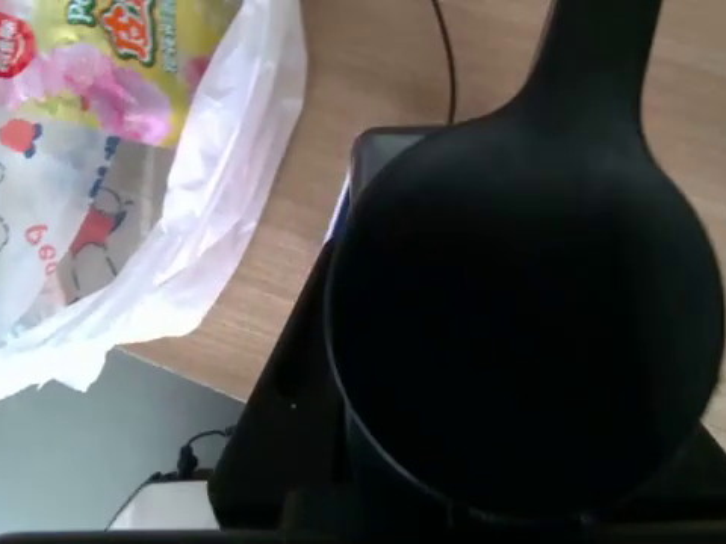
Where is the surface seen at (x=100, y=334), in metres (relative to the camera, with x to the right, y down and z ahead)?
(-0.161, 0.039, 0.314)

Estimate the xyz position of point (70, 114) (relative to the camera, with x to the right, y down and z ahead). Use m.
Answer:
(-0.172, -0.093, 0.301)

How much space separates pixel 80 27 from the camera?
0.974ft

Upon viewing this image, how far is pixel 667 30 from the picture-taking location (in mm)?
357

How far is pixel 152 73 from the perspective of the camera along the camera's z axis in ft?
1.025

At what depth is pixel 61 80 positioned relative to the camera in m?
0.297

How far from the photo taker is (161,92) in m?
0.315

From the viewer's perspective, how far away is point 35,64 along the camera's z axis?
0.966ft

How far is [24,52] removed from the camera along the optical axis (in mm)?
293

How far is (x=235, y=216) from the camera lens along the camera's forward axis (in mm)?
374

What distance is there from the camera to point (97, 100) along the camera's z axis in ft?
0.990
